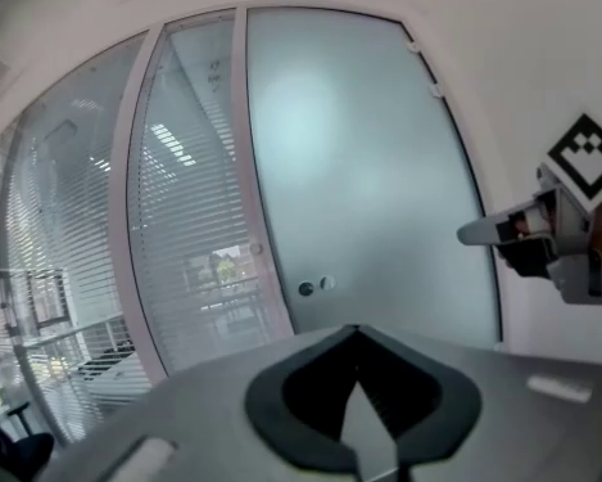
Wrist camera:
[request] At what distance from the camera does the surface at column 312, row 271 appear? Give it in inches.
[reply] It's about 21.4 in away.
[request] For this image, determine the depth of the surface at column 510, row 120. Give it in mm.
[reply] I'd estimate 451 mm.
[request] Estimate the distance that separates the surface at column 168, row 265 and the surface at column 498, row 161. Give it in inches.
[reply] Close to 53.8 in.
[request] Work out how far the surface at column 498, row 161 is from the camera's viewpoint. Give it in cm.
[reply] Close to 57.7 cm.
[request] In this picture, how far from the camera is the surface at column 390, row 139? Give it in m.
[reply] It's 0.576 m away.
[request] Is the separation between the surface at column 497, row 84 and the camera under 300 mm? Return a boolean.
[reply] false
